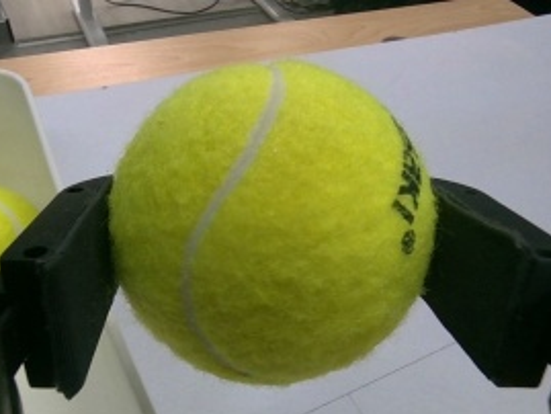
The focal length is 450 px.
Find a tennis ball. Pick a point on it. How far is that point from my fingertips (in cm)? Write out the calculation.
Where the fingertips would meet: pixel (257, 226), depth ≈ 10.8 cm
Tennis ball: pixel (275, 210), depth ≈ 7.6 cm
Forward = object depth − fingertip depth = 7.6 − 10.8 = -3.2 cm
Right of the fingertips ≈ 0.2 cm
Down from the fingertips ≈ -0.2 cm
Total distance = √(forward² + right² + down²) = √((-3.2)² + 0.2² + (-0.2)²) = 3.2 cm
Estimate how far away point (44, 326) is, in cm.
7.7
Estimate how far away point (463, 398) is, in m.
0.238
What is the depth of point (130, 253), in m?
0.091
